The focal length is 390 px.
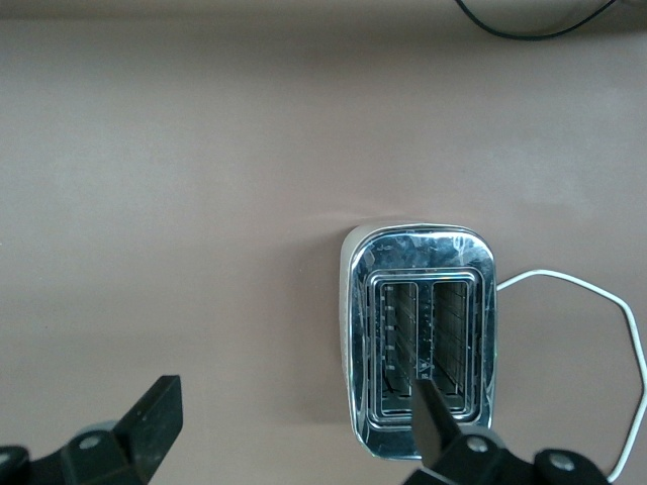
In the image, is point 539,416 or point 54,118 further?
point 539,416

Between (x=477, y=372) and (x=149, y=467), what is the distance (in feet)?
1.181

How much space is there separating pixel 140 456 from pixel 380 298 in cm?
30.1

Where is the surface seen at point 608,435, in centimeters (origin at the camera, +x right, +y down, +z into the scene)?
(43.7, 29.7, 60.1)

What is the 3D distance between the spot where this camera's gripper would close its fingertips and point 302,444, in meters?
0.496

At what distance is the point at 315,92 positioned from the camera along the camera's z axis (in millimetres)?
550

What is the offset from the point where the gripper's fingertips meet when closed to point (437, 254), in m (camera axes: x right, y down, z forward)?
(0.121, -0.050, 0.224)

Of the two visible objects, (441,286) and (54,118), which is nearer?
(441,286)

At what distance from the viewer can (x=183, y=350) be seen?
1.897ft

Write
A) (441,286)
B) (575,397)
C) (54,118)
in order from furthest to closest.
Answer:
(575,397) → (54,118) → (441,286)

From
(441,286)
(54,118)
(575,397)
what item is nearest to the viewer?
(441,286)

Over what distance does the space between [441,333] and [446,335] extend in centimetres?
1.5

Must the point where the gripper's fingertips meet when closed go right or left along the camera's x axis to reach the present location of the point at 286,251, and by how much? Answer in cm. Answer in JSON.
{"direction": "left", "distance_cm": 4.7}

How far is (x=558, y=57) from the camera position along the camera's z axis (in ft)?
1.815

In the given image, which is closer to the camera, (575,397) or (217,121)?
(217,121)

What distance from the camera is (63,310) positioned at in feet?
1.868

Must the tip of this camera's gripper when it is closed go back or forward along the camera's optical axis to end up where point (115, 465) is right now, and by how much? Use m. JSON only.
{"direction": "back", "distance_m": 0.067}

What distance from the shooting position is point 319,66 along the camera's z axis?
548mm

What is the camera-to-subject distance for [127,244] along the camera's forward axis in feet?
1.849

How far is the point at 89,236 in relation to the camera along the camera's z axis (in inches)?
22.10

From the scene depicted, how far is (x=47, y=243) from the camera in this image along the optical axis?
561 millimetres

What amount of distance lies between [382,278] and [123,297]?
0.398m

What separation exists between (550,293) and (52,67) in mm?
787

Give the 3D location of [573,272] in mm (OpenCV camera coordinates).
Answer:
(369, 42, 579)

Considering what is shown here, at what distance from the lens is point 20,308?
0.567 m

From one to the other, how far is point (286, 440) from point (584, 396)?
0.462 meters

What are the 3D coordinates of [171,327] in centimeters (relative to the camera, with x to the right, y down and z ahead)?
(-22.9, 12.3, 57.5)
